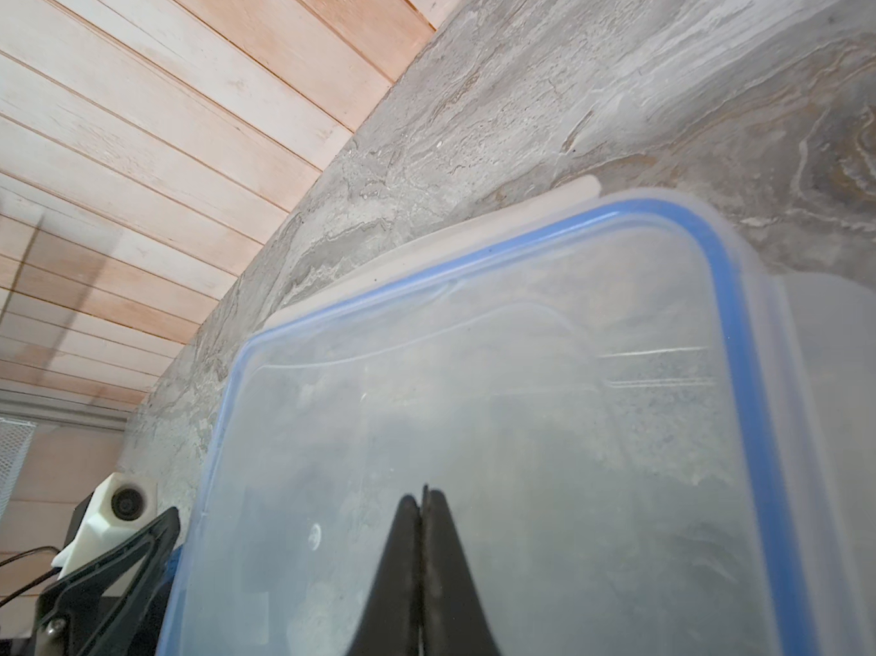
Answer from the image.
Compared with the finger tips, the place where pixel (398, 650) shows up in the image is lower.
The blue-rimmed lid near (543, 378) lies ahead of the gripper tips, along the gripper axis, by 0.09m.
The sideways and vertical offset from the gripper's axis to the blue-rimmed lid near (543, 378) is 0.05m right and 0.04m down.
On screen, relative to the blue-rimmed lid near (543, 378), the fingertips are lower.
